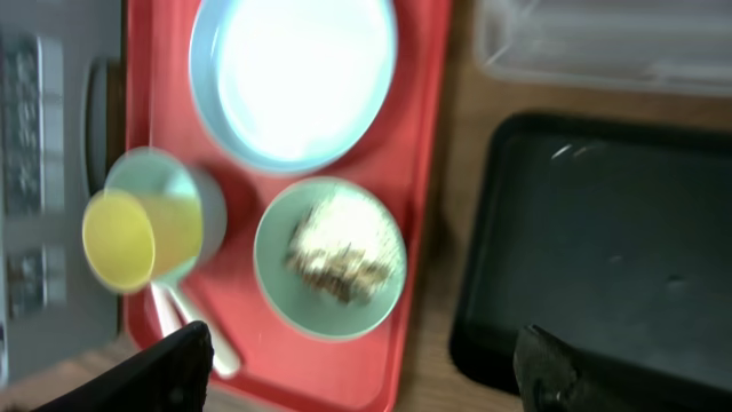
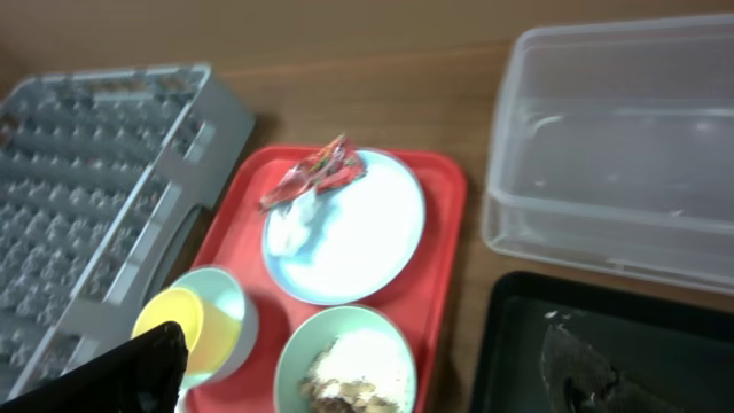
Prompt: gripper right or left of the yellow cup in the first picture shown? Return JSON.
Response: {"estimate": "right"}

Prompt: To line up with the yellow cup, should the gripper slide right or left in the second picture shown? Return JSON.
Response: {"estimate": "left"}

